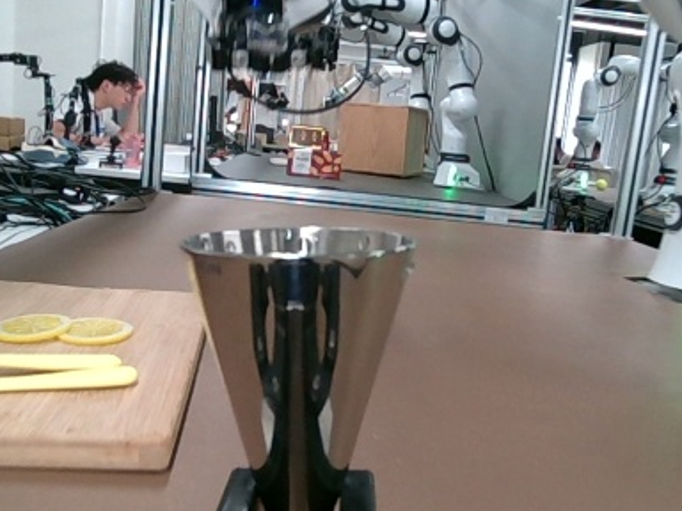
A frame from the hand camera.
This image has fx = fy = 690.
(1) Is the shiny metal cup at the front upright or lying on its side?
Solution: Upright
(2) I'm trying to tell which is farther from the camera, the point at (414, 302) or the jigger at (295, 330).
Solution: The point at (414, 302)
(3) Range to the point at (23, 180)?
Solution: ~1.318 m
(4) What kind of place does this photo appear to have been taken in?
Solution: It appears to be a robotics lab or workshop with several robot arms.
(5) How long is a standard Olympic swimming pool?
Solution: A standard Olympic swimming pool is 50 metres long.
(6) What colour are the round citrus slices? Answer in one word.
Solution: Yellow
(7) how far the point at (23, 180) from the jigger at (295, 330)
Solution: ~1.349 m
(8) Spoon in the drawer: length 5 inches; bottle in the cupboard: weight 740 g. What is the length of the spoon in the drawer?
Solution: The spoon in the drawer is 5 inches long.
